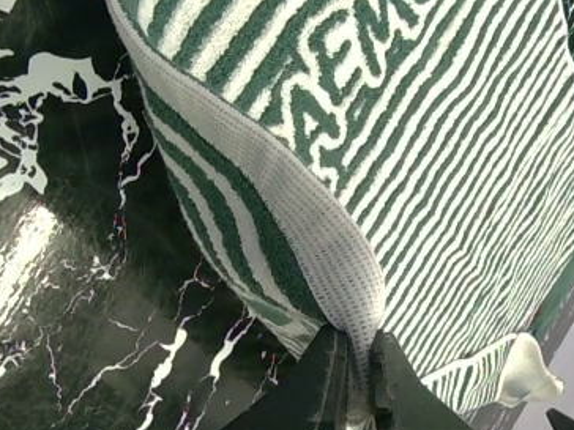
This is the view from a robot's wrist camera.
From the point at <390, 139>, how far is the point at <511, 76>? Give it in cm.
12 cm.
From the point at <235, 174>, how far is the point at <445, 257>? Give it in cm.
30 cm.
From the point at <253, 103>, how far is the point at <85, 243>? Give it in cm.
8 cm.
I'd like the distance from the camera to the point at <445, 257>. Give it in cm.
43 cm.
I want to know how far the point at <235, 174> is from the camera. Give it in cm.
16 cm.
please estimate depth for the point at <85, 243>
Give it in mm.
218 mm.
